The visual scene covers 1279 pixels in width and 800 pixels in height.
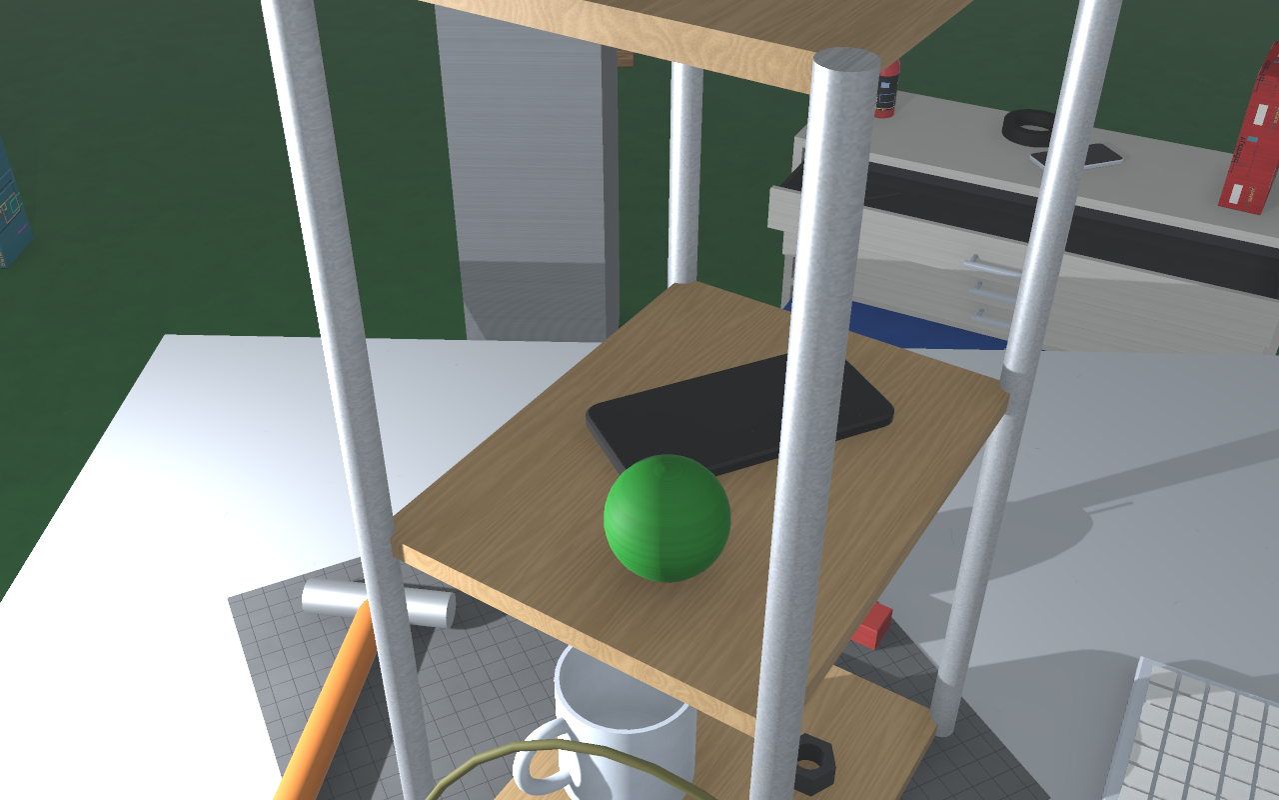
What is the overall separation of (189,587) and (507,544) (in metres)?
0.484

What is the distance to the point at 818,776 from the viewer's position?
0.791m

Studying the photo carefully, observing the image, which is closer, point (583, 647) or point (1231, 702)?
point (583, 647)

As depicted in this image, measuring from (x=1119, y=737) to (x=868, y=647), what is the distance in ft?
0.585

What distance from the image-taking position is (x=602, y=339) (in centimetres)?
212.0

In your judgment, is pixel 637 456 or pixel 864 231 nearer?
pixel 637 456

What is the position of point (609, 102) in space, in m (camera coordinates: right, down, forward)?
(-0.050, -0.490, 2.061)

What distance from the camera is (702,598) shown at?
0.557m

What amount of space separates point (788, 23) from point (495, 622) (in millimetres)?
659

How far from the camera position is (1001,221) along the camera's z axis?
7.051 ft

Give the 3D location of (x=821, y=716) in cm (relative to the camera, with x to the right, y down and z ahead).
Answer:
(12.4, 21.5, 85.1)

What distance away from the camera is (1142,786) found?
2.628 feet

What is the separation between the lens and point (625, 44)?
1.221ft

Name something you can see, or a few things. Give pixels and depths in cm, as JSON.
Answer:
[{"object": "phone", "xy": [722, 417], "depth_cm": 65.1}, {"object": "nut", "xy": [818, 775], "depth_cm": 79.2}]

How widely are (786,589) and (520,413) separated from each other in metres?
0.261

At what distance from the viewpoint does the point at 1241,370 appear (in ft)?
3.951

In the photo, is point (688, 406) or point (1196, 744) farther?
point (1196, 744)

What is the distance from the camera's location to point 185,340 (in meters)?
1.244
